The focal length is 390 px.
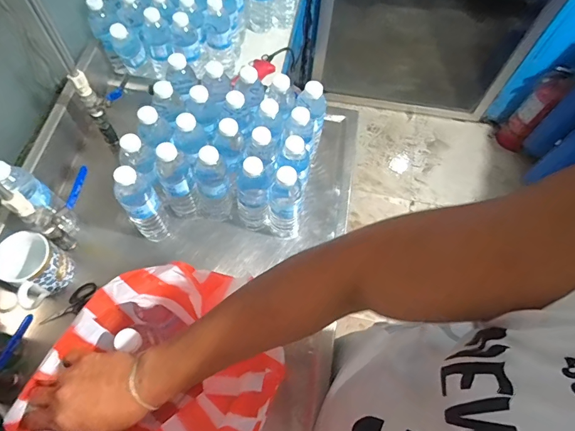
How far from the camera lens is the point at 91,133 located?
846 mm

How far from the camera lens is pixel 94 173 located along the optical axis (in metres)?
0.87

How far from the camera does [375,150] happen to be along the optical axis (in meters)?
1.90

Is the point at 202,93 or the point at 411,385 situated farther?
the point at 202,93

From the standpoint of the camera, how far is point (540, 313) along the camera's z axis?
238 mm

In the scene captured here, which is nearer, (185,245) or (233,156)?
(233,156)

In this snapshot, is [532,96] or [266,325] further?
[532,96]

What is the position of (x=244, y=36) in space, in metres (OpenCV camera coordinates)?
(-0.112, -0.471, 1.031)

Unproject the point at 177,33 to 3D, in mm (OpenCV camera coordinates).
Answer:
(-243, -401, 861)

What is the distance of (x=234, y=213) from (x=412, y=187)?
1246 millimetres

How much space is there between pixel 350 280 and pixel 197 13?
759 millimetres

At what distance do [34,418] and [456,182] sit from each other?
1789 mm

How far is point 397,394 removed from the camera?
38.9cm

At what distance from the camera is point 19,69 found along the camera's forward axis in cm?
75.8

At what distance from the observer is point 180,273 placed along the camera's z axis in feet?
1.66

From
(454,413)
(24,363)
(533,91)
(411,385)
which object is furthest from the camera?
(533,91)

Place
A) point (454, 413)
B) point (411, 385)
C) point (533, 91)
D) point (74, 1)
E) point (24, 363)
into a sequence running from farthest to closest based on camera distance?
point (533, 91), point (74, 1), point (24, 363), point (411, 385), point (454, 413)

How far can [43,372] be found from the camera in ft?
1.33

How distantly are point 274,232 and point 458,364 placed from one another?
0.54 m

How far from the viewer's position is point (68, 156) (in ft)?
2.71

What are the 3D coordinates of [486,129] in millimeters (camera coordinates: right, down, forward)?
(971, -420, 1923)

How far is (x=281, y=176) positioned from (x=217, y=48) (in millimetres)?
456

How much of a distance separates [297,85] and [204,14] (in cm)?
111.8
